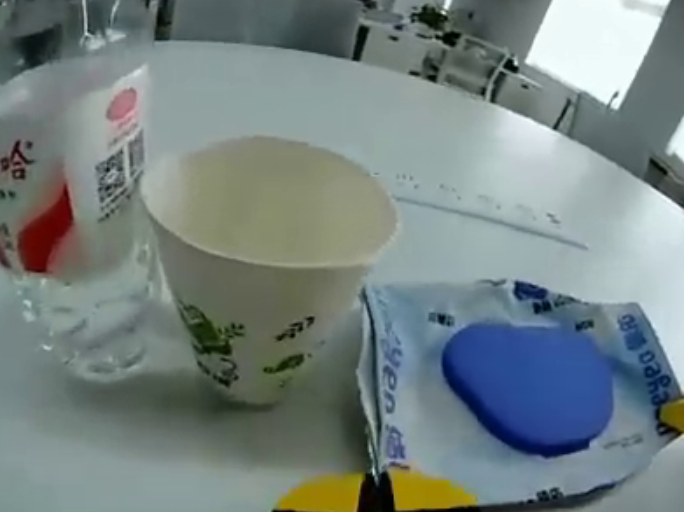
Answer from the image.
1. Identify the one closer to the camera: the white paper cup near 266,282 or the spot at pixel 446,131. Format: JSON
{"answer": "white paper cup near 266,282"}
2. depth of the spot at pixel 373,196
Measure in mm. Format: JSON
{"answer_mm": 112}
3. what is distance of the crinkly blue-and-white plastic packet near 515,394 to the camera
Measure in mm. Format: JSON
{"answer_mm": 145}
4. Which of the spot at pixel 630,381 and the spot at pixel 572,79 is the camera farther from? Format: JSON
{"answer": "spot at pixel 572,79"}
5. Between the spot at pixel 504,14 and the spot at pixel 436,65, what's closest to the camera? Format: JSON
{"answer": "spot at pixel 436,65"}
